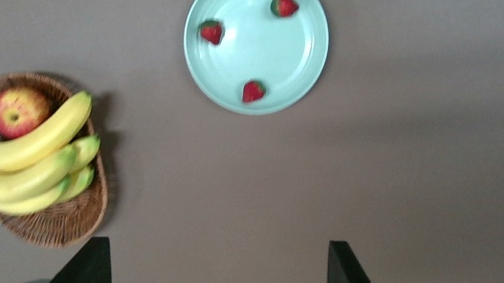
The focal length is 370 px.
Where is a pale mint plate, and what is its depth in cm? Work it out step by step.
Position in the image: (276, 51)
Endpoints: (185, 39), (328, 39)
Size in the image = 328 - 185 = 143 px
Actual size ≈ 19.7 cm
Depth = focal length · actual size / size in the image = 370 · 19.7 / 143 = 51.0 cm
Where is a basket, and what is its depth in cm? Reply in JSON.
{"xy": [62, 225], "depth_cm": 59.9}
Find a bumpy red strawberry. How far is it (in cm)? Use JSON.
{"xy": [283, 5], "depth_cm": 48.9}
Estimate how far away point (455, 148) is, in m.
0.54
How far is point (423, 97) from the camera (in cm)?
52.9
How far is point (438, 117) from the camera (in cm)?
53.4
